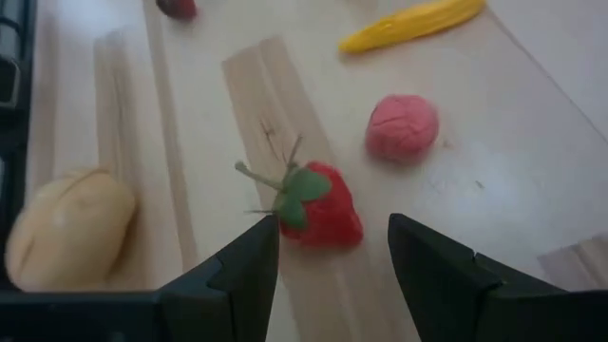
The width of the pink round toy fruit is 2.5 centimetres.
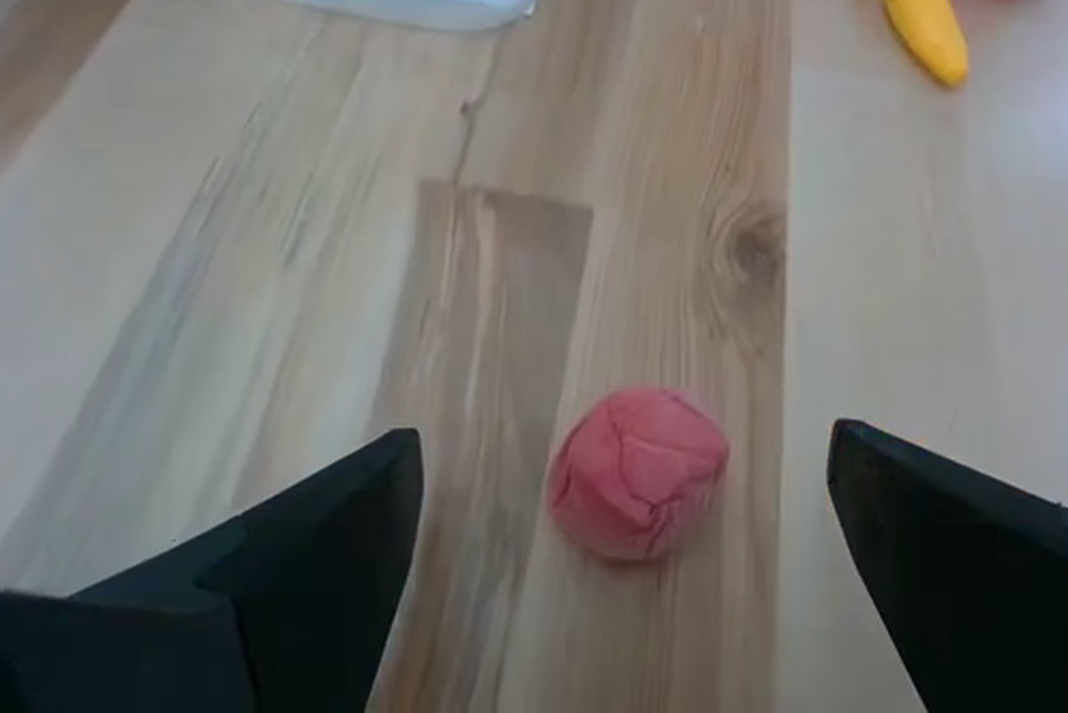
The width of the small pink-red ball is 2.3 centimetres.
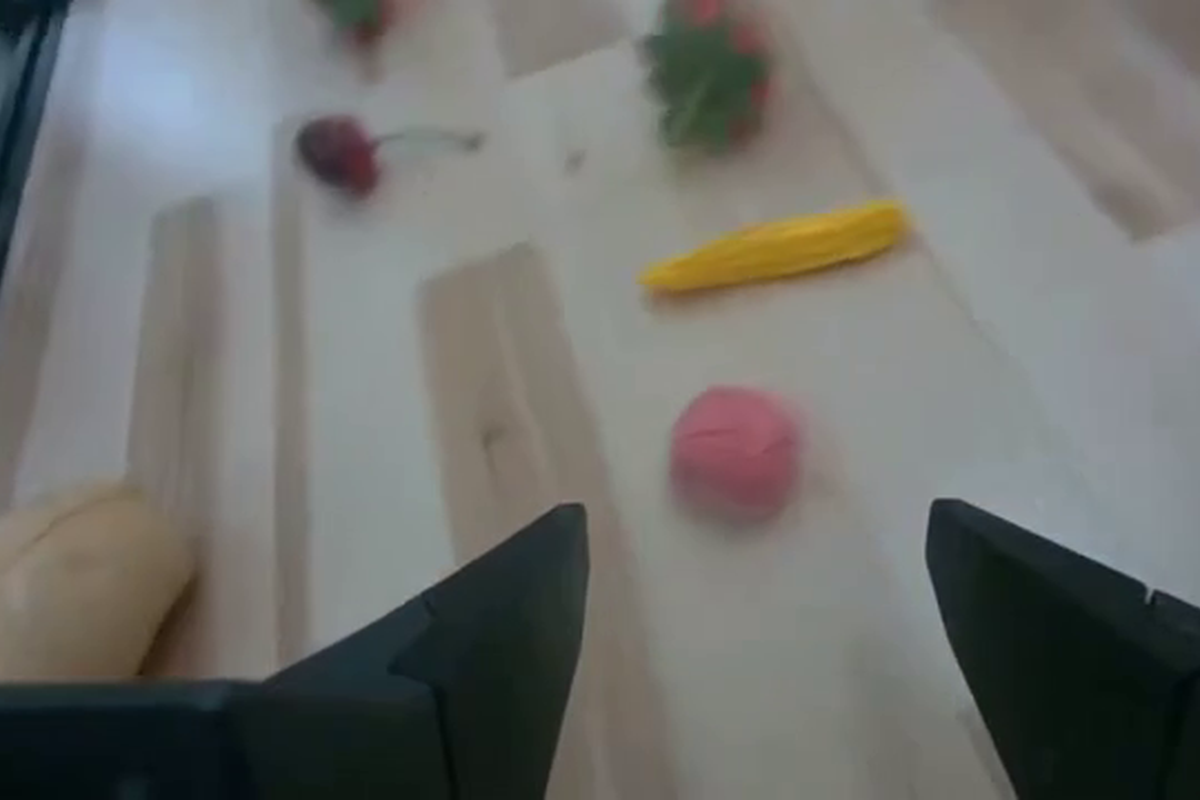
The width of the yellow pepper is 1.4 centimetres.
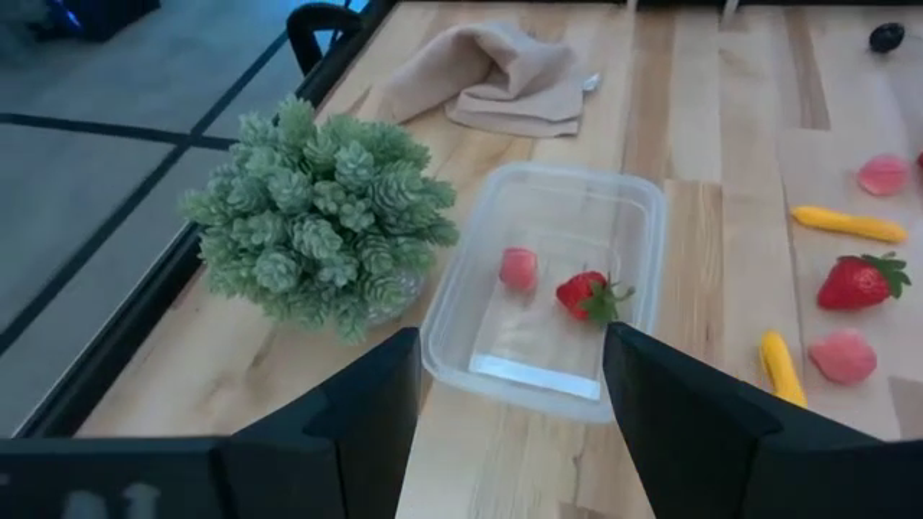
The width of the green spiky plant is 13.5 centimetres.
